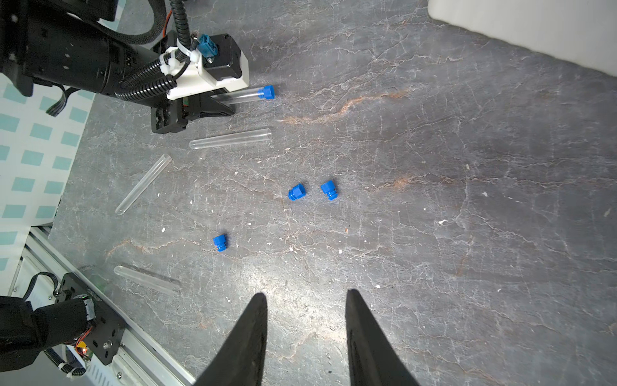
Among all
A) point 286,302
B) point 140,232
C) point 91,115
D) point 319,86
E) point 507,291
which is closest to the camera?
point 507,291

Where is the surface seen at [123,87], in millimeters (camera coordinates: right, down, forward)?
(-197, -101, 236)

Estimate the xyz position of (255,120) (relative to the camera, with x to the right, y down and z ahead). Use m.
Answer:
(-0.074, -0.095, 0.331)

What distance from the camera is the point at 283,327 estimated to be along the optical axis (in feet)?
0.899

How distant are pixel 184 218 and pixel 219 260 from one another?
9.5 cm

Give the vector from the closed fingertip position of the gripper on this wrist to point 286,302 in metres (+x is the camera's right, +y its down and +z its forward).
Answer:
(-0.023, 0.087, 0.181)

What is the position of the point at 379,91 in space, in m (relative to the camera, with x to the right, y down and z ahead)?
(0.095, -0.111, 0.271)

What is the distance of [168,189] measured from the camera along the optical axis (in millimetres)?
378

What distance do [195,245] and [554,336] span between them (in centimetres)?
42.1

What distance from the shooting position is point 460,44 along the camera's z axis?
0.246 m

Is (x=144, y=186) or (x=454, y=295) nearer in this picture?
(x=454, y=295)

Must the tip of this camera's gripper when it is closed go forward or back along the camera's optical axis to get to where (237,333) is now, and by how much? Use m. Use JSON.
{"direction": "back", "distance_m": 0.022}

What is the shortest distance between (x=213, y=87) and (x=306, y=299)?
26.1cm

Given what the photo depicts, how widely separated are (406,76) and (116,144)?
0.552m

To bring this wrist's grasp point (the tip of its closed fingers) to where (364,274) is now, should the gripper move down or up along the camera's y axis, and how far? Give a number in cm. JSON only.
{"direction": "down", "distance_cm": 4.4}

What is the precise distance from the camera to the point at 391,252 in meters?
0.242

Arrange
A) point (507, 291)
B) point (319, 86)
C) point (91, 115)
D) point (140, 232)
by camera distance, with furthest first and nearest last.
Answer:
1. point (91, 115)
2. point (140, 232)
3. point (319, 86)
4. point (507, 291)

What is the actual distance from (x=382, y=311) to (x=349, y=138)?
0.631ft

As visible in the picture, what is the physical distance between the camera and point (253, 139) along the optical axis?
1.071ft

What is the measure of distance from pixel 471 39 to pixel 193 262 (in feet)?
1.500

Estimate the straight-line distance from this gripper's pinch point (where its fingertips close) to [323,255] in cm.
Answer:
17.7

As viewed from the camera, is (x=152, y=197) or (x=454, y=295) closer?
(x=454, y=295)

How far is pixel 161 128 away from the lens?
0.925 ft

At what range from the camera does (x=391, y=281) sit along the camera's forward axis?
23.8 centimetres

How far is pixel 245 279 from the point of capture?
0.302 meters

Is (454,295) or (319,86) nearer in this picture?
(454,295)

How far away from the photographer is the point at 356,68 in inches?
11.25
